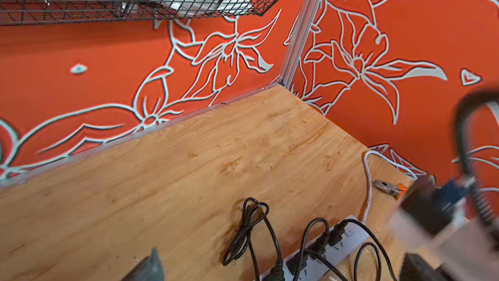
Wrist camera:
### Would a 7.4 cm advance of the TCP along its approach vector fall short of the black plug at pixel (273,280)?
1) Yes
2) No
1

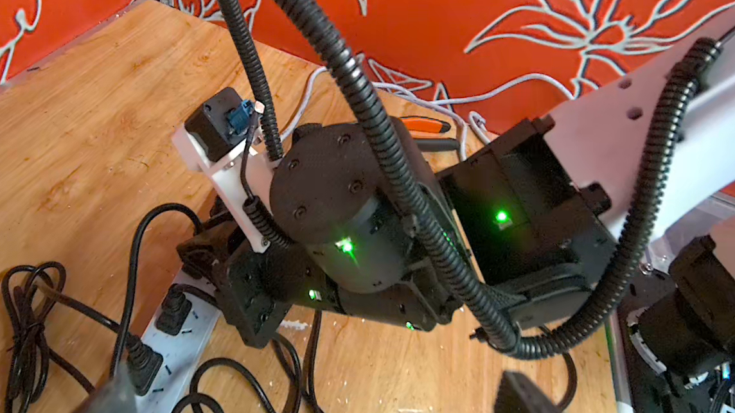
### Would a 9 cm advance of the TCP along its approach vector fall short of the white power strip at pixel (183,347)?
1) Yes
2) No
1

